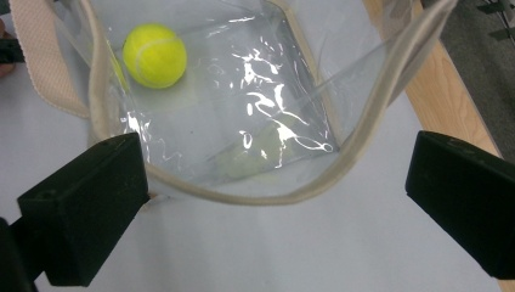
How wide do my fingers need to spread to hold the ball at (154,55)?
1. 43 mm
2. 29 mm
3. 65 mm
3

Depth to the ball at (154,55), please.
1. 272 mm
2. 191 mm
1

